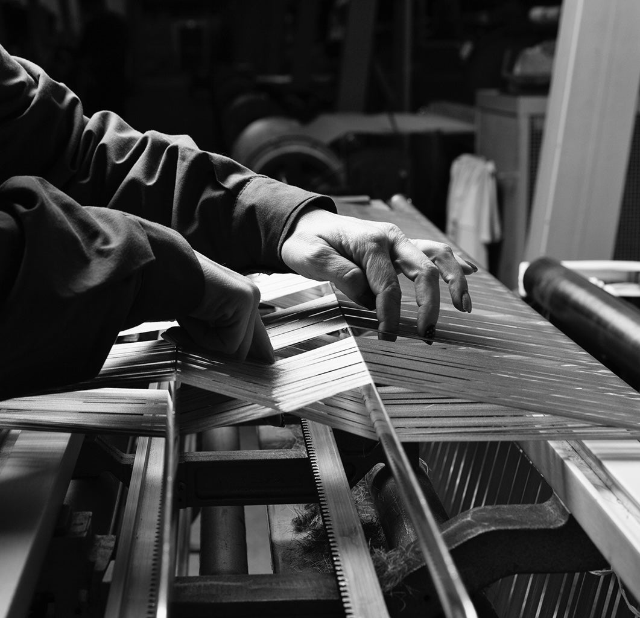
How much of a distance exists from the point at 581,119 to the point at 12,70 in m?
2.20

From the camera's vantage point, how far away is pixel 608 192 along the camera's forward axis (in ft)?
9.31

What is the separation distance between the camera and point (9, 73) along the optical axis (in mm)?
1082

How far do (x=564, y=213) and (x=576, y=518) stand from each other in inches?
90.5

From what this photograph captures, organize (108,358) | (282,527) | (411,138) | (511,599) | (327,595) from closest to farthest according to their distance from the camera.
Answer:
(327,595), (108,358), (282,527), (511,599), (411,138)

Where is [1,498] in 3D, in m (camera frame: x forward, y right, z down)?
(0.68, -0.28, 0.17)

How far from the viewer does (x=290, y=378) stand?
805 millimetres

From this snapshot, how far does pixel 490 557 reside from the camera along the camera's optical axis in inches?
28.4

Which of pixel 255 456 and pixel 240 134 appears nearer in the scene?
pixel 255 456

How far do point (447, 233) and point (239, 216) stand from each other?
3598 mm

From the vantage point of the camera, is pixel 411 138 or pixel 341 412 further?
pixel 411 138

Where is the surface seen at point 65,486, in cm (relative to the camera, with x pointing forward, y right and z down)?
(74, -25, 17)

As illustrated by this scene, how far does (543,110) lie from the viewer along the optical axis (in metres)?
3.81

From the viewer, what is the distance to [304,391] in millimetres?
759

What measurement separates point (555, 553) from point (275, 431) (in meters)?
0.81

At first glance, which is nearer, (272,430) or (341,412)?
(341,412)

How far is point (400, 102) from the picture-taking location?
5.64 m

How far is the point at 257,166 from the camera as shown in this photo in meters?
3.73

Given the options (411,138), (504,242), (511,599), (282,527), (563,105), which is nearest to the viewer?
(282,527)

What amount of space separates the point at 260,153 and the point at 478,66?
7.36 feet

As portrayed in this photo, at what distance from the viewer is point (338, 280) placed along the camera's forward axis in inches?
38.0

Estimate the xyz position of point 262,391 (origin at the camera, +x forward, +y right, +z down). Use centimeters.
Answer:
(77, -6, 8)

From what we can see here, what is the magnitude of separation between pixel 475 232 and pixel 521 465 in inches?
118
